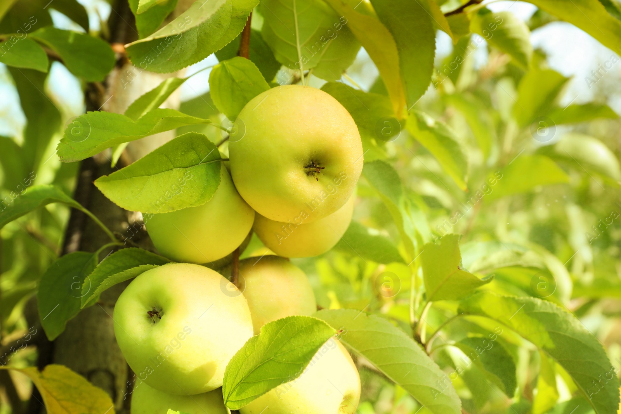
Operator: Not the length, the width: how wide is the green apple at column 295, row 153? No need to be exact.
Robot: About 7 cm, judging by the image.
Operator: Measure longest side of the green leaf at column 116, row 130. No need to be exact.
Robot: I make the green leaf at column 116, row 130 about 8 cm.
Operator: Range to the green leaf at column 116, row 130? No need to be exact.
Robot: It's roughly 29 cm from the lens.
Operator: Say the depth of the green apple at column 295, row 153. No need to be exact.
Robot: Roughly 30 cm from the viewpoint.
